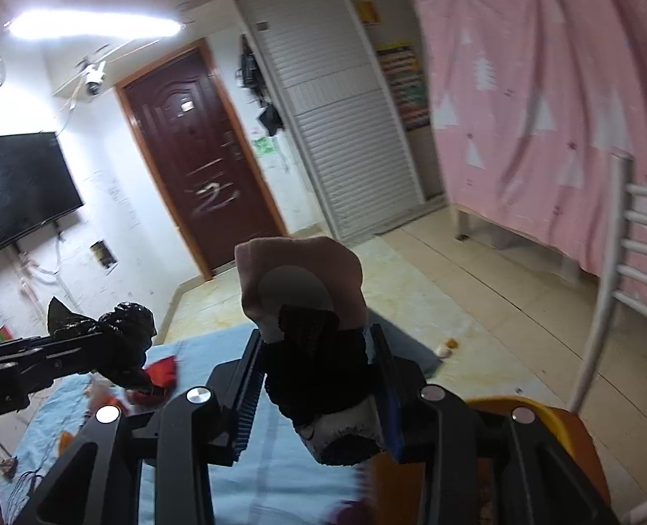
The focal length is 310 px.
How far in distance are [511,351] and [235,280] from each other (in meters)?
2.155

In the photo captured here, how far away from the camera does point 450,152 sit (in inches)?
60.84

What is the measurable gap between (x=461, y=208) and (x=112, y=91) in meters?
2.917

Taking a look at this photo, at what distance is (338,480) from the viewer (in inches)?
7.02

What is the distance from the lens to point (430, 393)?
0.259 ft

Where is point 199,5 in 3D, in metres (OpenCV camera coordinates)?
(-0.809, -1.705, 1.411)

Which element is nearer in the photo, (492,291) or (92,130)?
(492,291)

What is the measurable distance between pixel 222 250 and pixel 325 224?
42.31 inches

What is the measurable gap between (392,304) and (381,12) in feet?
6.884

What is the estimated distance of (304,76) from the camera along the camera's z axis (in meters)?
1.808

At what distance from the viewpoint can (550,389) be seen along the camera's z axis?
79.2 cm

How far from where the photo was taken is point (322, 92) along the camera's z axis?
1876 millimetres

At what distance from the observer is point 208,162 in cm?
247.8

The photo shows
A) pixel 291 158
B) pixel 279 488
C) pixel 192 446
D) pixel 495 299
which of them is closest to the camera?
pixel 192 446

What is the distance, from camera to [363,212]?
7.414ft

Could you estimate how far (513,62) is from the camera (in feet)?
2.989

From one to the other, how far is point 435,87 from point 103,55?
2175 mm

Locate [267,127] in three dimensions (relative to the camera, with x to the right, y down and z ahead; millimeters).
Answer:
(-383, -926, 1966)

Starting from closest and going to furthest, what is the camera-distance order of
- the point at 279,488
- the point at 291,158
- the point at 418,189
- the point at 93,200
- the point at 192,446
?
the point at 192,446
the point at 279,488
the point at 93,200
the point at 418,189
the point at 291,158

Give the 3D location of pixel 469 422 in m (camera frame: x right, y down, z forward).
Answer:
(0.038, 0.041, 0.066)

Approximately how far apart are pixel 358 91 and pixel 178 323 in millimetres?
2183

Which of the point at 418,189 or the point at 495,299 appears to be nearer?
the point at 495,299
